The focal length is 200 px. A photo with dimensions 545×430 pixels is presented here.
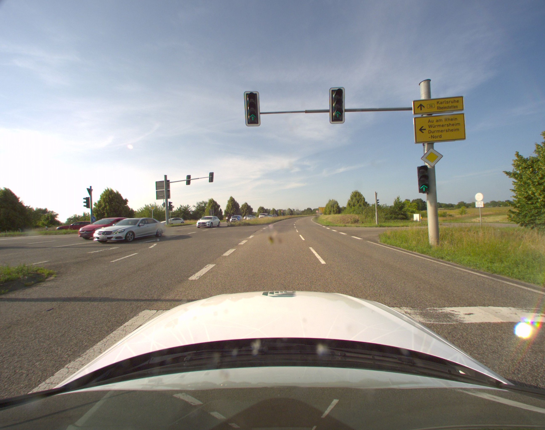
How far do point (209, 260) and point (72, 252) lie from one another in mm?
6847

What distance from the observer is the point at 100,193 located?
38.5m

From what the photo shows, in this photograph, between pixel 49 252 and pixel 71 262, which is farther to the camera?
pixel 49 252

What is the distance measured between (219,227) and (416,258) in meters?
22.8

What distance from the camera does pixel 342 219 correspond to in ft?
104

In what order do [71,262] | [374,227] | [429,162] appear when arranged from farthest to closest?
[374,227], [429,162], [71,262]

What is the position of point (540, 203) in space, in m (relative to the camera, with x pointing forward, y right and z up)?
(10.82, 14.01, 0.51)

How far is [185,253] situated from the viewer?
27.1ft

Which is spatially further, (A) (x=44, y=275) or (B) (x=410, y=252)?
(B) (x=410, y=252)

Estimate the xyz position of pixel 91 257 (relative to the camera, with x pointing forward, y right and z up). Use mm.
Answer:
(7610, -6904, -1618)

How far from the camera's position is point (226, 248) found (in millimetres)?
9440

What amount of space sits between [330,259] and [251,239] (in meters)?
6.87

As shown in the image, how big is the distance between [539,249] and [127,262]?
12.2 m

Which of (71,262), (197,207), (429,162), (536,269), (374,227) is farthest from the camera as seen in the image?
(197,207)

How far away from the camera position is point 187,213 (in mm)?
74746

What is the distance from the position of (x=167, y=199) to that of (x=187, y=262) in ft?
86.0

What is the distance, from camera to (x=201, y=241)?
1190 centimetres

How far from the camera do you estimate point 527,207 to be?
1110 cm

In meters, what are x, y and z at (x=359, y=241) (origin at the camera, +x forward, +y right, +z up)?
(11.52, 4.69, -1.54)

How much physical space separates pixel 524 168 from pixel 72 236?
32743 mm

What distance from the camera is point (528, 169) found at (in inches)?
445

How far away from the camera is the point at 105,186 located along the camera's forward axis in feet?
127

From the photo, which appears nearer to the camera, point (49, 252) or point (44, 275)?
point (44, 275)
